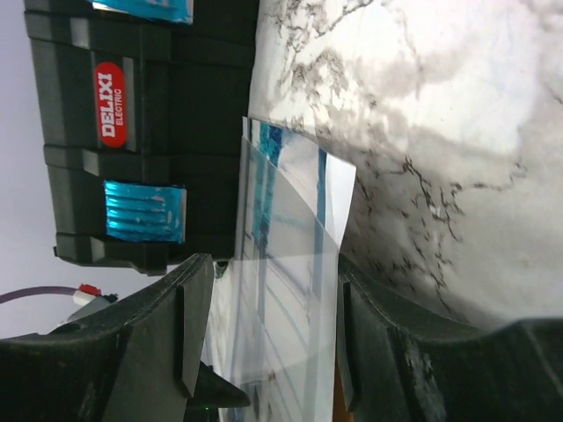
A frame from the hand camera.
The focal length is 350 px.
Pixel (x=290, y=203) — depth in m? A rough figure will do. Just the number.
0.23
Where along the depth axis is pixel (x=266, y=389), counting from the camera in m? A rough figure will do. Just the number.
0.28
Quick check: how far is pixel (x=291, y=221) from pixel (x=216, y=229) in m? A rough figure will do. Just the number.
0.22
How far is pixel (x=216, y=229) from me, looking through this camera in m? A rough figure will do. Just the number.
0.43
How far is pixel (x=3, y=98) from where the picture was taken in m? A rough figure will do. Just the number.
0.61
How far does the camera sit from pixel (x=352, y=202) in m? A rough figure will do. Just the number.
0.16
How far off is pixel (x=157, y=309) from whoever took this picture in m? A rough figure will do. Just the number.
0.08
